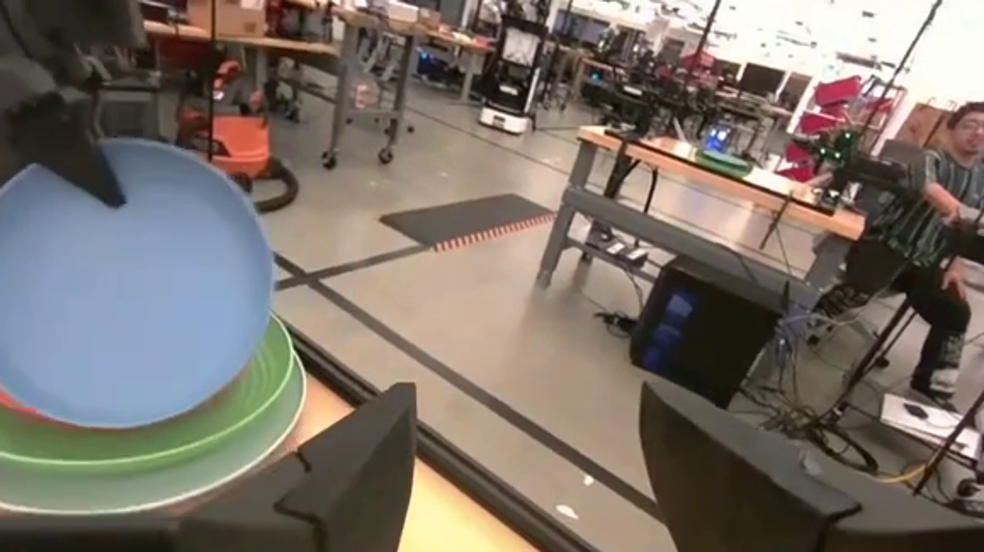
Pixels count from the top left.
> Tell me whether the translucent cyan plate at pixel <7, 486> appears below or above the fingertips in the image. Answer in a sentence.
The translucent cyan plate at pixel <7, 486> appears below the fingertips in the image.
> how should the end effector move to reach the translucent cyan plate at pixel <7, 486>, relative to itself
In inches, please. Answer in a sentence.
It's 11.8 inches left, 6.5 inches down and 7.2 inches forward.
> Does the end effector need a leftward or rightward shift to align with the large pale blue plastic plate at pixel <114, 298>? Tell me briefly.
Should be left.
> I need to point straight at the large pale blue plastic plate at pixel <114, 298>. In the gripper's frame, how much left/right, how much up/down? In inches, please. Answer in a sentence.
To line the gripper up with the large pale blue plastic plate at pixel <114, 298> in its own frame, it should move 10.7 inches left and 3.0 inches down.
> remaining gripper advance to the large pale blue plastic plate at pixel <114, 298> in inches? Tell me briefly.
11.0 inches from the fingertips.
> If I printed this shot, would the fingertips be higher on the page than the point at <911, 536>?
Yes.
